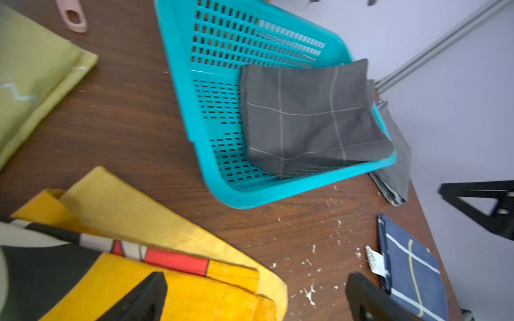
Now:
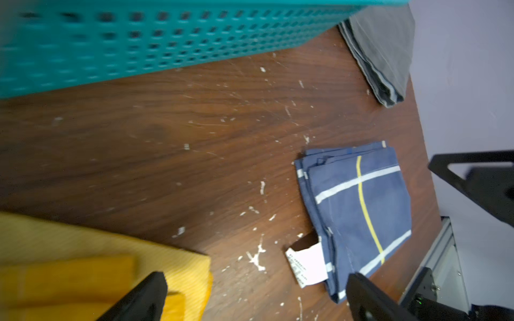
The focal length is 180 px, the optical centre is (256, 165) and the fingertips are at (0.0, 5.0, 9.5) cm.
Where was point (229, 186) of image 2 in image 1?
[297, 244]
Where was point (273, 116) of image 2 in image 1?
[320, 206]
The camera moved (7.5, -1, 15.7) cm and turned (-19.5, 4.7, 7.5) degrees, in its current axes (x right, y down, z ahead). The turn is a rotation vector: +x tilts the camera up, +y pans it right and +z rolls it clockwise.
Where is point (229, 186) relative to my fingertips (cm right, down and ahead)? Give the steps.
Same point in image 1: (297, 244)
Lens distortion: small
Corrected for the turn = (297, 244) rotated by (19.5, -4.7, -7.5) degrees = (284, 173)
Disparity in x = 284 - 229 = 55 px
Pixels from centre = 284 - 256 = 28 px
Depth = (focal length * move right - pixels from centre * move ahead) / disparity = (180 * 7.5 - 28 * 15.7) / 55 = (1350 - 439.6) / 55 = 910.4 / 55 = 16.6 cm
Right of the camera: about -2.5 cm
Down from the camera: about 1.7 cm
Offset = (right, down, depth) - fingertips = (-2.5, 1.7, 16.6) - (0.0, 5.0, 9.5) = (-2.5, -3.3, 7.1) cm
Is that point where the fingertips would close? no
